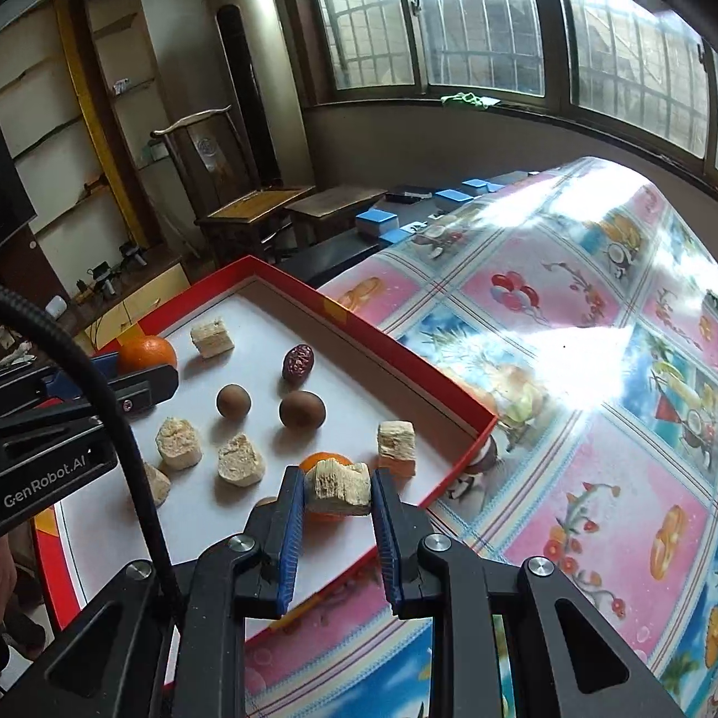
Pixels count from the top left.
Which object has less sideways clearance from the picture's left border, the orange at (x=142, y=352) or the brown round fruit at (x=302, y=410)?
the orange
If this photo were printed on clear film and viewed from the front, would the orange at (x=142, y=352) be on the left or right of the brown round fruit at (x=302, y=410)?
left
